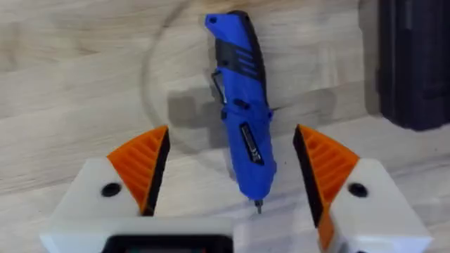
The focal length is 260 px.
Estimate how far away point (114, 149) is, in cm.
30.5
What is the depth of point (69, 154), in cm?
30.2
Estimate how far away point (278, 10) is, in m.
0.280
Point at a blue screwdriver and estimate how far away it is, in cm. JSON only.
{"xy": [238, 76], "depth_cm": 25.6}
